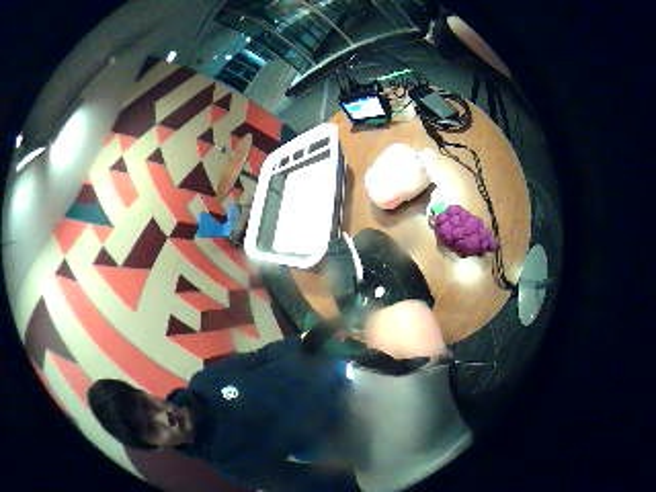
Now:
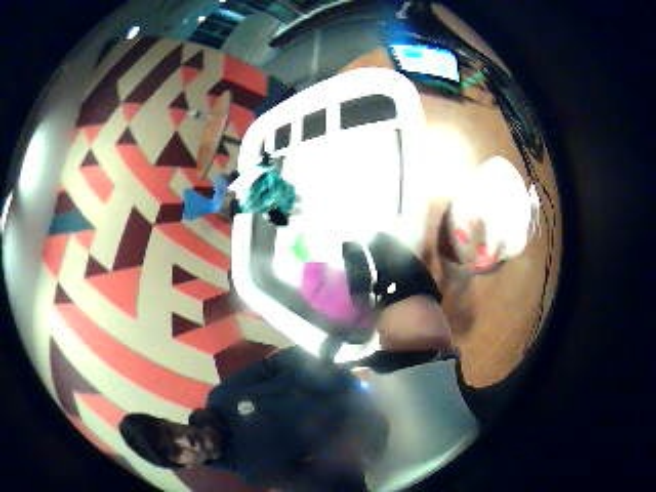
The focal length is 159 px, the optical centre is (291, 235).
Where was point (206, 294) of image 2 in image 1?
[205, 306]
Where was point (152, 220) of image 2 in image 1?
[167, 233]
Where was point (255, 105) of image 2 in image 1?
[269, 149]
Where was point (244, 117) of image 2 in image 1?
[260, 159]
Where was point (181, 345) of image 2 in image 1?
[173, 344]
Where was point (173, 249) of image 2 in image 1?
[181, 261]
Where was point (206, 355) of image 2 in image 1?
[195, 358]
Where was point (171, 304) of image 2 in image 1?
[171, 307]
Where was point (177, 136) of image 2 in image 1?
[201, 166]
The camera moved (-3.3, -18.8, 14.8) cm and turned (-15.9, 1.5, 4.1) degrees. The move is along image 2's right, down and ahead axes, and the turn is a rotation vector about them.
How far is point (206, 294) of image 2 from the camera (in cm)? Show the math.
Same point in image 1: (205, 306)
Lens distortion: too large to triangulate
Depth by eye ≈ 126.0 cm
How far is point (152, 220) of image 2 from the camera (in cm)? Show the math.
Same point in image 1: (167, 233)
Lens distortion: too large to triangulate
Depth by eye ≈ 134.7 cm
